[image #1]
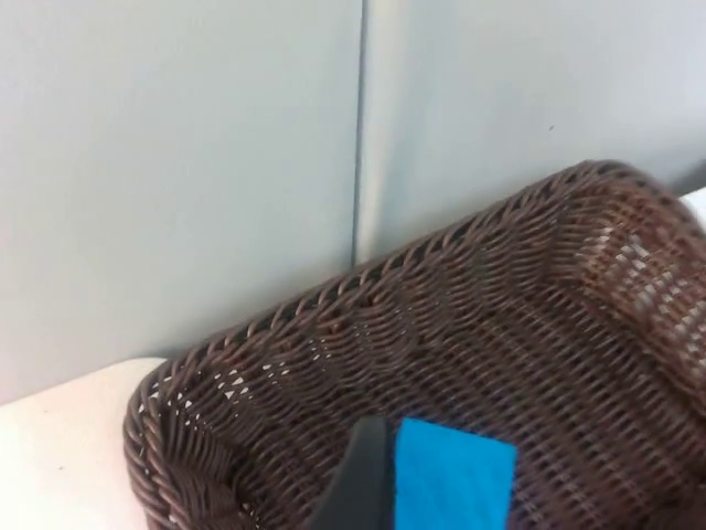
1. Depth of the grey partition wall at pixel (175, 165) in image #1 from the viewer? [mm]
Its depth is about 262 millimeters.
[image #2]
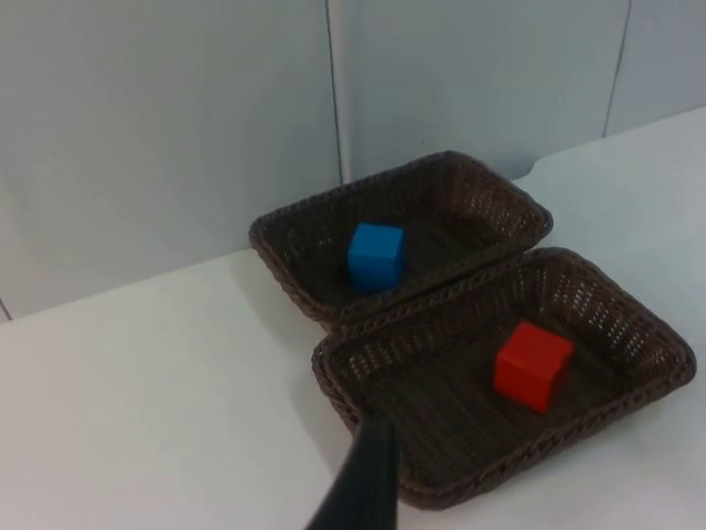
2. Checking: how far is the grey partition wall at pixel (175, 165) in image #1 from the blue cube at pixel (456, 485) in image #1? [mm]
approx 170 millimeters
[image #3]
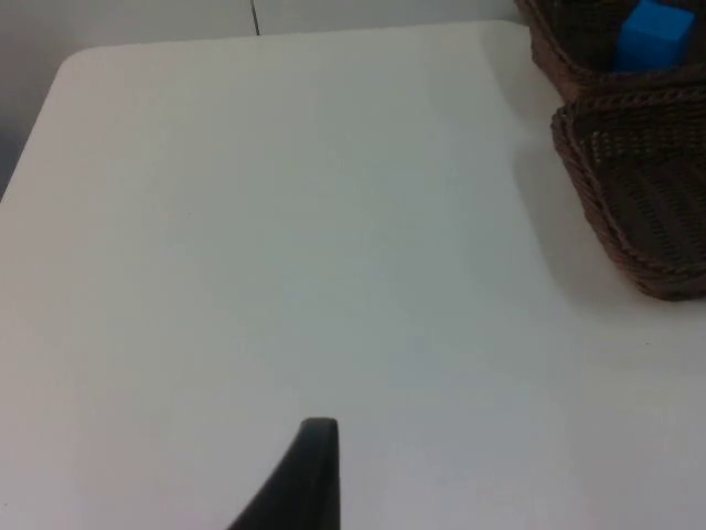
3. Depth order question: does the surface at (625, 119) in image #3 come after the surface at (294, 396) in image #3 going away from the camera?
Yes
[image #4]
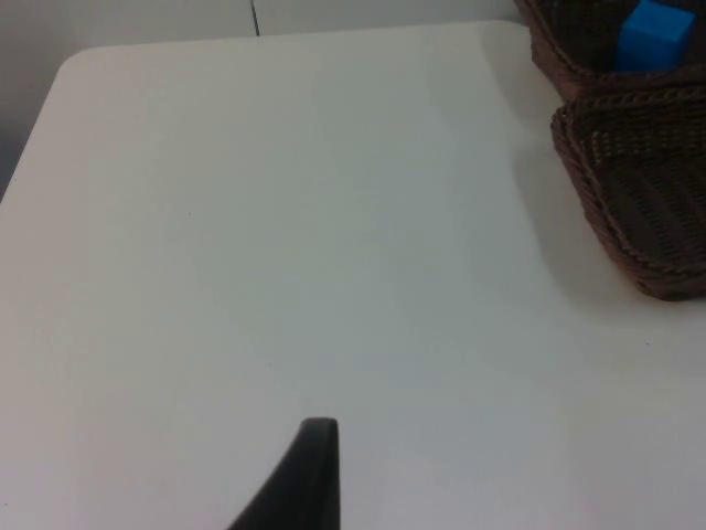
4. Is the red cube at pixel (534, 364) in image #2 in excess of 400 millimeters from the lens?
Yes
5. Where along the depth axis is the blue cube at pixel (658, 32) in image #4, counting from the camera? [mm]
Looks like 591 millimeters.
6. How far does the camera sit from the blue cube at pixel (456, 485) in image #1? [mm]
Maybe 278 millimeters.
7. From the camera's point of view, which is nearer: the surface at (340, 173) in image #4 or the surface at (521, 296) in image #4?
Closer: the surface at (521, 296) in image #4
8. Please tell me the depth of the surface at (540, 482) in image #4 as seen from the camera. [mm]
Around 410 millimeters.
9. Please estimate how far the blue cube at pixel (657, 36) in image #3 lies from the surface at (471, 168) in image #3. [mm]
~194 millimeters
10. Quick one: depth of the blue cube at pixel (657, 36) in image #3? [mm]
Depth: 589 millimeters.
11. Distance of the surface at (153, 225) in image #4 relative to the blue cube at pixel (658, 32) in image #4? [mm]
Close to 463 millimeters.
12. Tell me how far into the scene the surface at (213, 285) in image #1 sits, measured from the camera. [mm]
Its depth is about 347 millimeters.
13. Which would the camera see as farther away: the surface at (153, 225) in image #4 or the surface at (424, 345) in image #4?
Probably the surface at (153, 225) in image #4.
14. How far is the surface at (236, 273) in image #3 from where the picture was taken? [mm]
Close to 530 millimeters.
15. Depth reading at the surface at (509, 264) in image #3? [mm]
522 millimeters from the camera.
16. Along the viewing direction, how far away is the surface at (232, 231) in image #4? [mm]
Around 560 millimeters.
